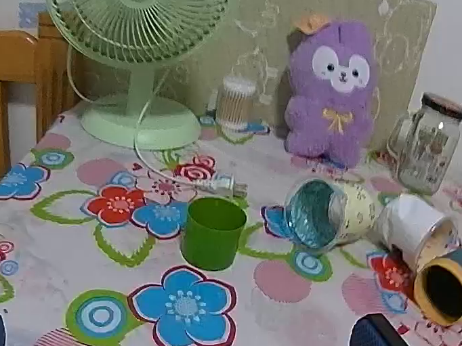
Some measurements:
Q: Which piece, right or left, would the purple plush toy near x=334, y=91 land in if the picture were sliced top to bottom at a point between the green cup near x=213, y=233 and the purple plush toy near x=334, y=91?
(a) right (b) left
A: (a)
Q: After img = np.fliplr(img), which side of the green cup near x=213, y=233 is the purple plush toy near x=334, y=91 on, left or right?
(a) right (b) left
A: (b)
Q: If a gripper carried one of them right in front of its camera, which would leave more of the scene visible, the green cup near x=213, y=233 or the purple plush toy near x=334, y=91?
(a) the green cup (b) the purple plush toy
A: (a)
